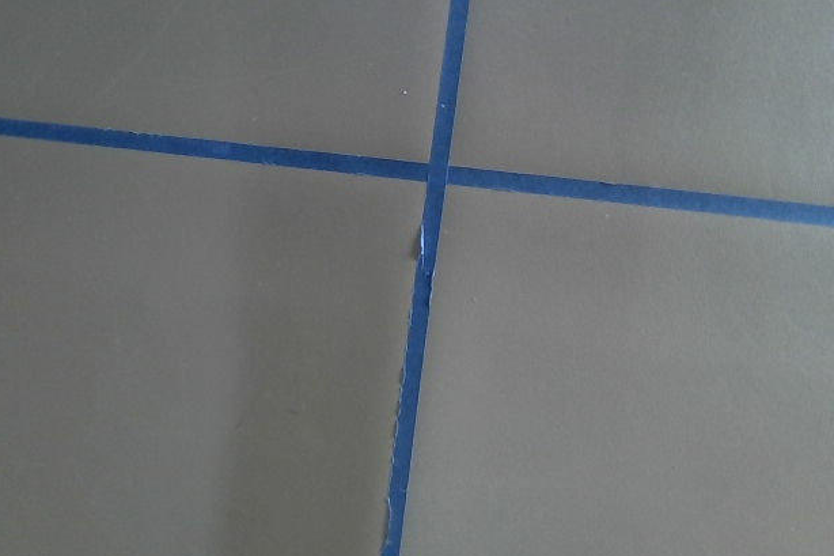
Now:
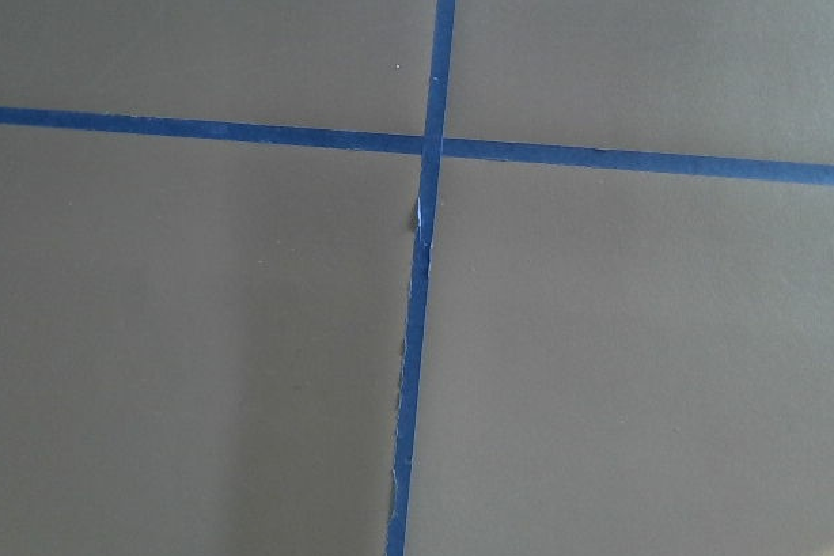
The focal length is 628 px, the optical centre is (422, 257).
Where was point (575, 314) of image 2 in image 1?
[576, 349]
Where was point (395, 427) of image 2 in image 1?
[392, 455]
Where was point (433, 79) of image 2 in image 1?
[441, 106]
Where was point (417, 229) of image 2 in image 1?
[420, 257]
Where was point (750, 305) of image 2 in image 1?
[753, 345]
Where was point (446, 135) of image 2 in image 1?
[452, 163]
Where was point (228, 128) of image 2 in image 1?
[232, 148]
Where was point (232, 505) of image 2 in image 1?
[225, 527]
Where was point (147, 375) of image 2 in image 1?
[143, 395]
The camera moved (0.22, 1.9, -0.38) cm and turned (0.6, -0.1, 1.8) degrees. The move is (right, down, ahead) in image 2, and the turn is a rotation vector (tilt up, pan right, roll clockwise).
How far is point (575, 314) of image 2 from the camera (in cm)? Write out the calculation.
Match in image 1: (576, 349)
Lens distortion: small
Without the rotation = (576, 349) rotated by (-0.6, 0.1, -1.8) degrees = (580, 351)
Disparity in y = 351 − 314 = 37 px
Pixels from centre = 351 − 257 = 94 px
Depth = (focal length × move down − pixels from centre × move ahead) / disparity = (628 × 1.9 − 94 × (-0.38)) / 37 = (1193.2 − (-35.72)) / 37 = 1228.92 / 37 = 33.2 cm
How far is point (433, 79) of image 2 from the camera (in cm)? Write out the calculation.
Match in image 1: (441, 106)
Lens distortion: small
Without the rotation = (441, 106) rotated by (-0.6, 0.1, -1.8) degrees = (437, 112)
Disparity in y = 112 − 79 = 33 px
Pixels from centre = 112 − 257 = -145 px
Depth = (focal length × move down − pixels from centre × move ahead) / disparity = (628 × 1.9 − (-145) × (-0.38)) / 33 = (1193.2 − 55.1) / 33 = 1138.1 / 33 = 34.5 cm
